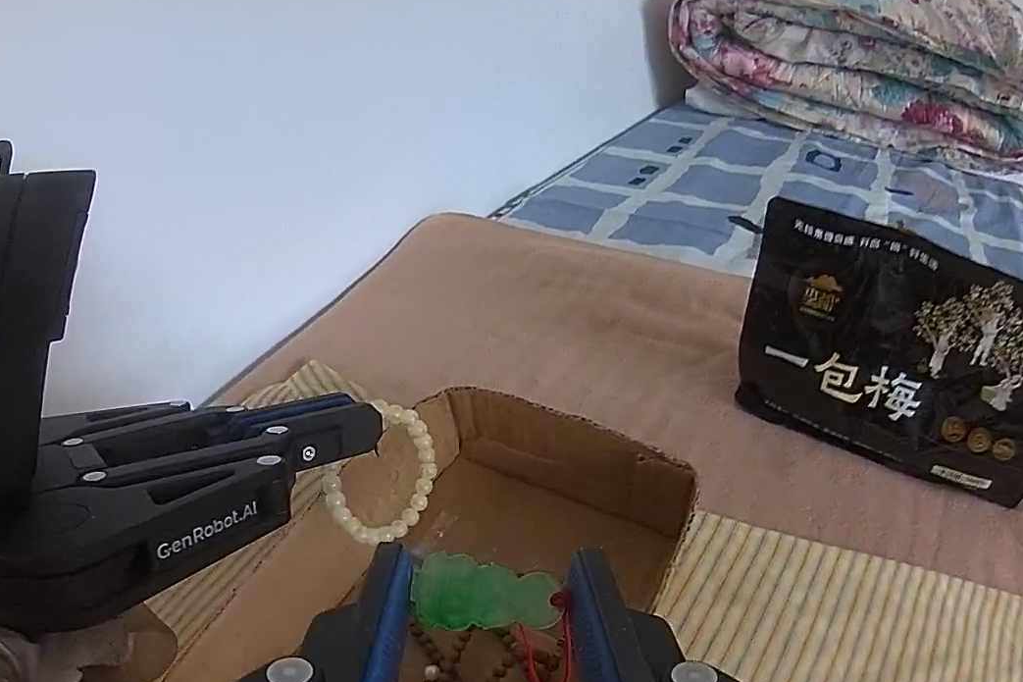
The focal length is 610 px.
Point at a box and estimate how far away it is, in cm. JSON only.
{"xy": [635, 497], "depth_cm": 32.4}
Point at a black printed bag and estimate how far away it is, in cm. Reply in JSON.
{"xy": [909, 379], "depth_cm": 30.7}
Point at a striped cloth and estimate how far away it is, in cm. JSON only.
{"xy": [850, 663], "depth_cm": 24.8}
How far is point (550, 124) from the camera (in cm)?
78.6
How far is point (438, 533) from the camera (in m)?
0.35
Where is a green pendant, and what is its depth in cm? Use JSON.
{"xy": [483, 590], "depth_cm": 12.0}
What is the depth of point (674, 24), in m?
0.86
